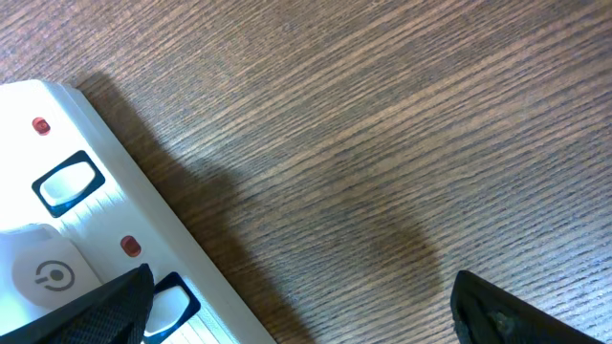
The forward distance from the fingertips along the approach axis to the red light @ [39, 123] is 3.0 centimeters.
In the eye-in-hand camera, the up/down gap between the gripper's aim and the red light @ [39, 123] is 4.2 centimeters up.
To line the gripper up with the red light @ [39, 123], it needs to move 9.0 centimeters left.
